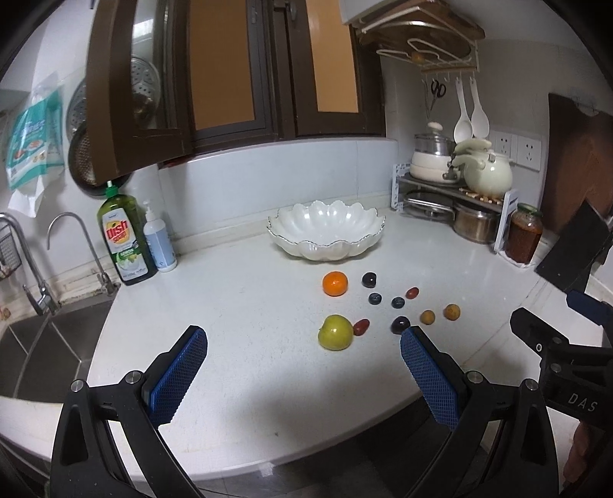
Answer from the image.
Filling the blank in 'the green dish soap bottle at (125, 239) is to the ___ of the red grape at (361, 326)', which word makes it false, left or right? Right.
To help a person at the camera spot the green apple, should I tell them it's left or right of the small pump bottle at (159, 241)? Right.
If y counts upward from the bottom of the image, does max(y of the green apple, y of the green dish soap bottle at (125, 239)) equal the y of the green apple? No.
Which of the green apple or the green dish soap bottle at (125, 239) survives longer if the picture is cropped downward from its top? The green apple.
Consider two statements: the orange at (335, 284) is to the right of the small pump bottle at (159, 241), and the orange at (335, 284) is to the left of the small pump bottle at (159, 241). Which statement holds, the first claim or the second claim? The first claim.
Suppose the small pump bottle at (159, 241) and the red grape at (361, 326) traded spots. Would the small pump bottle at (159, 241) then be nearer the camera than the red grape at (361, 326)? Yes.
